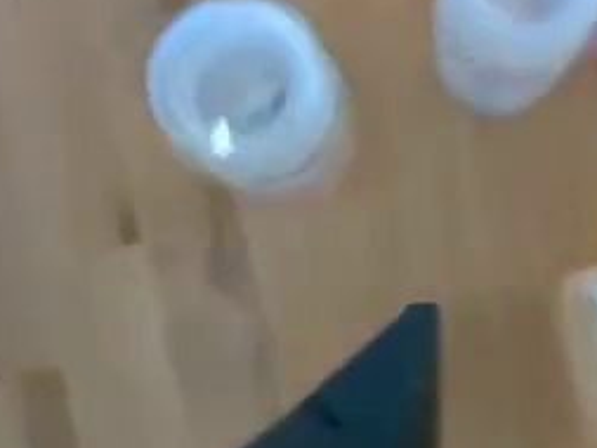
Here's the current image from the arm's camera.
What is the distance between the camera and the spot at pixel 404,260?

7.7 inches.

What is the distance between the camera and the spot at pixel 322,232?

7.9 inches.

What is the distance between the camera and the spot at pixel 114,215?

14.3 inches.

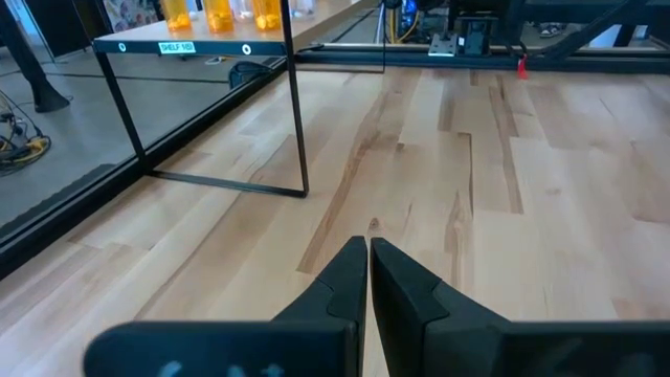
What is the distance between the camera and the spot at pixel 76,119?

91.4 inches.

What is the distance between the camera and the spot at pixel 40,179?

70.9 inches.

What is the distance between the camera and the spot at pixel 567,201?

10.2 inches.

